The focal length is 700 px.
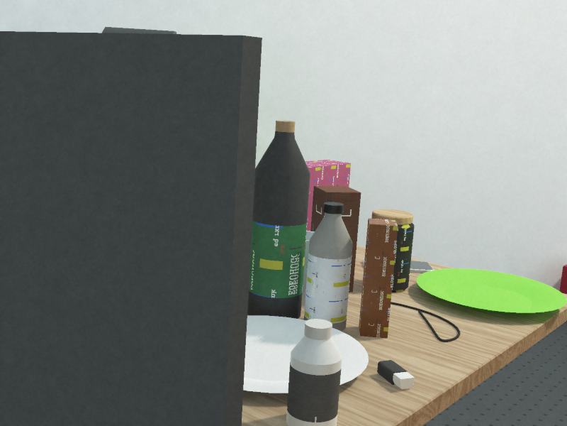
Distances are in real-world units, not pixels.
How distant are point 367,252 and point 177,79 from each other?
57.1 centimetres

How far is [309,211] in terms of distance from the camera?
55.96 inches

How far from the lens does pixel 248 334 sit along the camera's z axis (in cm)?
102.4

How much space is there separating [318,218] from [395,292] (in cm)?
20.1

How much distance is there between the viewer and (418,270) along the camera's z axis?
1433mm

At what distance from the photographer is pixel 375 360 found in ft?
3.190

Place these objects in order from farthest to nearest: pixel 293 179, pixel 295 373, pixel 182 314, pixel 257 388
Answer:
pixel 293 179, pixel 257 388, pixel 295 373, pixel 182 314

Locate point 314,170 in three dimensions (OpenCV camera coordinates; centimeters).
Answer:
(6.2, -8.7, 141.1)

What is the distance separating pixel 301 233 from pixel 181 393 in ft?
1.793

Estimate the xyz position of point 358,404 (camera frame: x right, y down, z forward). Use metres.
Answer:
(0.090, 0.229, 0.837)

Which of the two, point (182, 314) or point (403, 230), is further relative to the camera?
point (403, 230)

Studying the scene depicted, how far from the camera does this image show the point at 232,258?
20.13 inches

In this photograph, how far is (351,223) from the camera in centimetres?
124.9

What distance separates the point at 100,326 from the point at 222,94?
253 mm

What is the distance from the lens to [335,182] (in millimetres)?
1476

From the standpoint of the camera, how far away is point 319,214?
1255 mm

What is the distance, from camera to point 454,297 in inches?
50.13

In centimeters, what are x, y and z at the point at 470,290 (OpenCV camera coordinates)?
(35.4, 14.7, 132.0)

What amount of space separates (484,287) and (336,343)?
0.473 meters

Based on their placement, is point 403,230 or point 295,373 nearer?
point 295,373

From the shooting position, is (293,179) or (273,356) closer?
(273,356)

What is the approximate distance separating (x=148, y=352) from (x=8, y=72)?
1.003 ft

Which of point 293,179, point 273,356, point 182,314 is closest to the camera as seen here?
point 182,314
